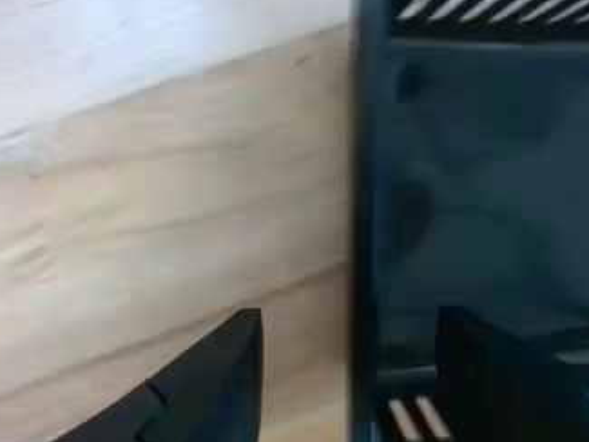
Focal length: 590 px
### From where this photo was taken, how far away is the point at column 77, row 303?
134 millimeters

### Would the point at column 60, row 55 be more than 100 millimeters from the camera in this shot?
Yes

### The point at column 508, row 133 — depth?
140 millimeters

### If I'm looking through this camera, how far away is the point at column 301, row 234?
140 millimeters

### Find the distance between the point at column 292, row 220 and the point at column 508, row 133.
55 millimeters

